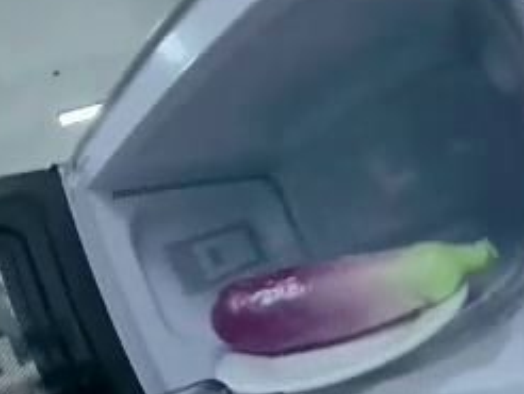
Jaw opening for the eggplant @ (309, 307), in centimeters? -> 3.8
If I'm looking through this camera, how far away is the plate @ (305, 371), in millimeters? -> 146
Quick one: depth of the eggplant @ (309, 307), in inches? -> 6.0
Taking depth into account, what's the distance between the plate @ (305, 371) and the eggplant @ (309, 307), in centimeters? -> 3.1
